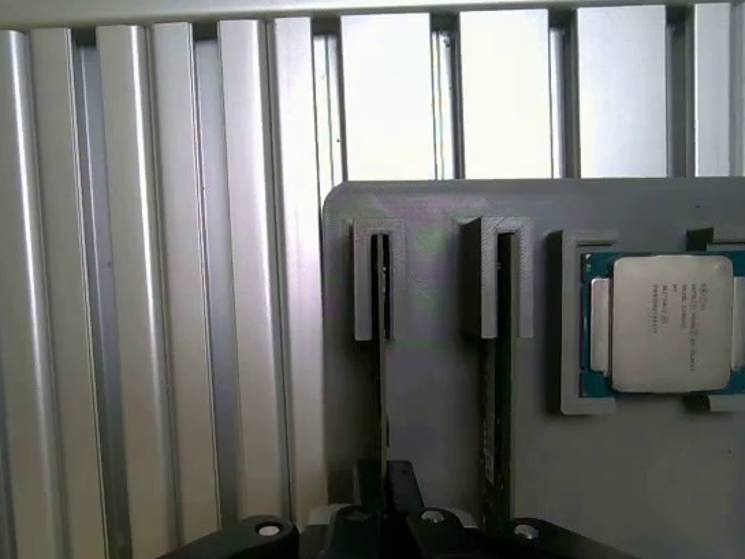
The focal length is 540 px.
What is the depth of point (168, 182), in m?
0.181
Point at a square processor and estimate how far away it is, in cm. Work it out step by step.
Pixel: (663, 323)
Edge pixels: (665, 254), (665, 392)
Apparent span = 392 − 254 = 138 px
Physical span ≈ 4.2 cm
Distance from the camera = focal length × physical span ÷ apparent span = 540 × 4.2 ÷ 138 = 16.4 cm
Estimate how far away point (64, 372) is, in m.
0.183
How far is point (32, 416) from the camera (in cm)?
18.3
